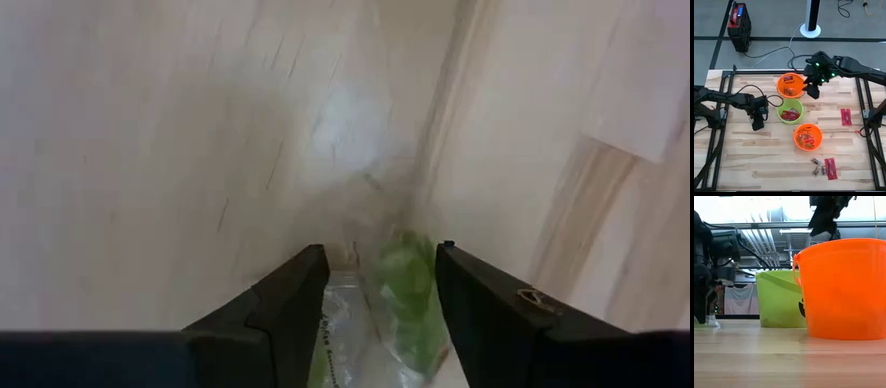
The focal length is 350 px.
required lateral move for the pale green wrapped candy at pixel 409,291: right
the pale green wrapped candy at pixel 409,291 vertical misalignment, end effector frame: 1.3 cm down
